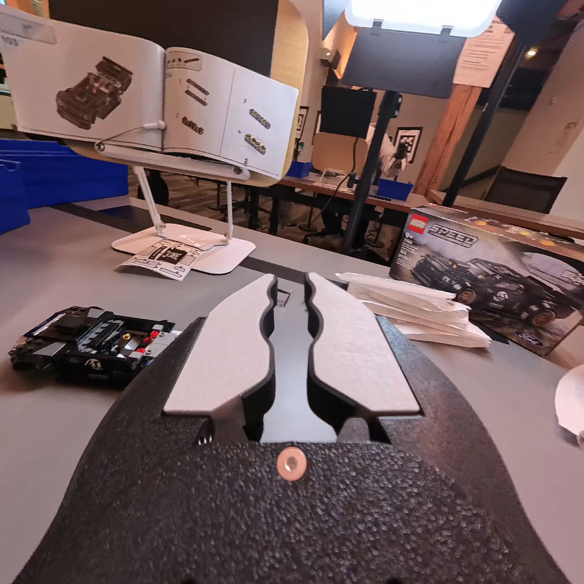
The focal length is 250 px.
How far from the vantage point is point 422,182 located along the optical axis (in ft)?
7.281

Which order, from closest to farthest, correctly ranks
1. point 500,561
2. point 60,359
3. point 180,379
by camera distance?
1. point 500,561
2. point 180,379
3. point 60,359

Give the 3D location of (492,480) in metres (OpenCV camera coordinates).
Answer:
(0.041, 0.039, 0.050)

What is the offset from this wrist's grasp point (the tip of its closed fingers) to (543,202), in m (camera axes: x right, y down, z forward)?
(1.932, -0.680, 1.737)

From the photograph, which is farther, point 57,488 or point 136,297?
point 136,297

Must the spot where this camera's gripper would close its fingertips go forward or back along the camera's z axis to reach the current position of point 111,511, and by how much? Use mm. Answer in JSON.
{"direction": "back", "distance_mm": 101}

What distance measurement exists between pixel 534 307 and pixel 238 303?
43.1 cm

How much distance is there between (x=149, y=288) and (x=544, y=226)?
180.7cm

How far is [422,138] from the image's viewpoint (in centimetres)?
399.1

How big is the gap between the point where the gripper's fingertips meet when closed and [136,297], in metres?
0.275

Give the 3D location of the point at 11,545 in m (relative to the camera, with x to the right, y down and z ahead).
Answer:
(-0.152, 0.137, 0.132)

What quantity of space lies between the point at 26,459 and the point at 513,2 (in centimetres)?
67.8

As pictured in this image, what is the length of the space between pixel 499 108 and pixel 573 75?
3.572ft

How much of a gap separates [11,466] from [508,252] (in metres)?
0.546

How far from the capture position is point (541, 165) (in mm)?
3589

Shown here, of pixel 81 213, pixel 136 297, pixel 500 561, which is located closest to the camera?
pixel 500 561

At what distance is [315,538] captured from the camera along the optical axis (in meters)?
0.040

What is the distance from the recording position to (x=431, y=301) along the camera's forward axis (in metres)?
0.337

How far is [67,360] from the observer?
0.206m

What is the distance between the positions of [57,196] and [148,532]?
764mm

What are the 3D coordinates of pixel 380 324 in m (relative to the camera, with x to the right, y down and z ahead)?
(0.033, 0.012, 0.091)

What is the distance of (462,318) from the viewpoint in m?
0.361

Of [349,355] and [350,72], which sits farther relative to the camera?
[350,72]

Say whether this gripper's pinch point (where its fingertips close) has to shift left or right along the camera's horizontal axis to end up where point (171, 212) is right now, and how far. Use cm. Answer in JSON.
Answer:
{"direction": "left", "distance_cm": 31.2}

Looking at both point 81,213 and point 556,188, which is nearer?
point 81,213

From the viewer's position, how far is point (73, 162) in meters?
0.553

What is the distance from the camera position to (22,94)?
1.037 feet
